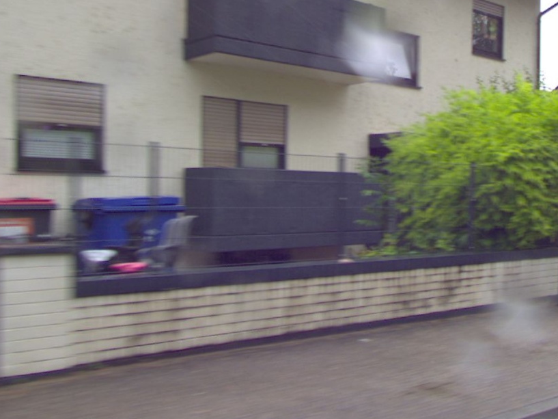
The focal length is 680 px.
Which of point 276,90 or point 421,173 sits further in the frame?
point 276,90

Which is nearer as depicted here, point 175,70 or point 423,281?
point 423,281

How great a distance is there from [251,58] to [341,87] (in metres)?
2.55

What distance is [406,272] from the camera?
24.2 feet

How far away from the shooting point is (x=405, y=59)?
14818 millimetres

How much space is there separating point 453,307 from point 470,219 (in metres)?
1.36

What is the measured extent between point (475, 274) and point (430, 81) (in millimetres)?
7101

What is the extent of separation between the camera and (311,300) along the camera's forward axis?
21.8 ft

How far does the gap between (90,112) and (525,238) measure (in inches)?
249

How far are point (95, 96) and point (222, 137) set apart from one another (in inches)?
85.2

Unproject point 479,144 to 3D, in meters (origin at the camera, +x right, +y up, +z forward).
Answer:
(2.57, 0.80, 8.46)

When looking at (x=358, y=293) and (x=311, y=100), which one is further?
(x=311, y=100)

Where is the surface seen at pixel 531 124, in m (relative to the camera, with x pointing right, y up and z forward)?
(3.25, 1.05, 8.46)

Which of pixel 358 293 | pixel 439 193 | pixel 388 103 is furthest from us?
pixel 388 103

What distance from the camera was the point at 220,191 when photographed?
33.4ft

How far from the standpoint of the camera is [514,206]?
8380mm

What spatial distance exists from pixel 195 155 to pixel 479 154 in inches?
184

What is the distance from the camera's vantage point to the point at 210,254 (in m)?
11.2

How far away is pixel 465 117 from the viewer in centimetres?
897

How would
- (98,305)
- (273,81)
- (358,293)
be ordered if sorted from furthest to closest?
(273,81) > (358,293) > (98,305)

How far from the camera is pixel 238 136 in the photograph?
1153 centimetres

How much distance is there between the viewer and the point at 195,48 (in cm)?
1050

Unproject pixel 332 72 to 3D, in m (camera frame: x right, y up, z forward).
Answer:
(0.95, 2.31, 11.78)
